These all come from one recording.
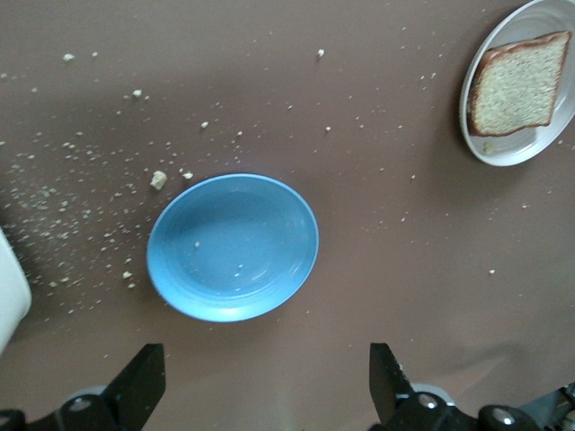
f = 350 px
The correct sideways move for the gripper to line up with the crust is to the right.
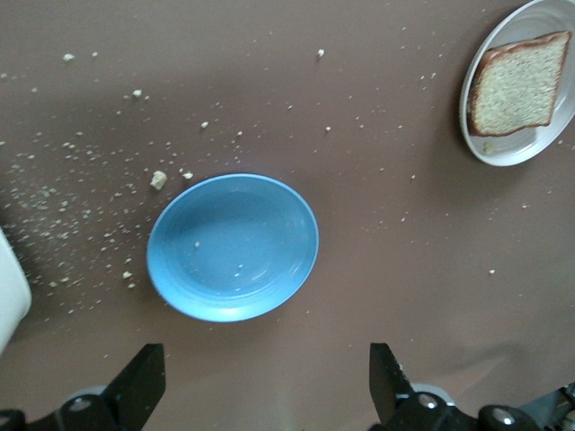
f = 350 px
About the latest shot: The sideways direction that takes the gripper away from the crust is left.
